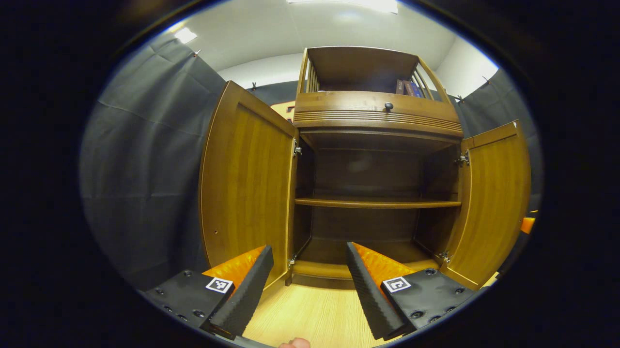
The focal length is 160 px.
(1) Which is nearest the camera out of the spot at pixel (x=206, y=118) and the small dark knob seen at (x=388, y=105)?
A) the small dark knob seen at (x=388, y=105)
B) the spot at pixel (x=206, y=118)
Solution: A)
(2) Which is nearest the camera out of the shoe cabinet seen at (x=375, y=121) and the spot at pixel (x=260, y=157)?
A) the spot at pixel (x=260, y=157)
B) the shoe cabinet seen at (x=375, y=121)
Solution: A)
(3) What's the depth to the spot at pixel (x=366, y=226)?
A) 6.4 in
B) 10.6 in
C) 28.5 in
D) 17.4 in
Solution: C)
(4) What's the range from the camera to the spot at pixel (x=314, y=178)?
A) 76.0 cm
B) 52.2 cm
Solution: A)
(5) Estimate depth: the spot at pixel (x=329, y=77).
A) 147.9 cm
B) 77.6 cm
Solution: B)
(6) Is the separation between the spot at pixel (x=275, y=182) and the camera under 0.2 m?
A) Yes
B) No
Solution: B)
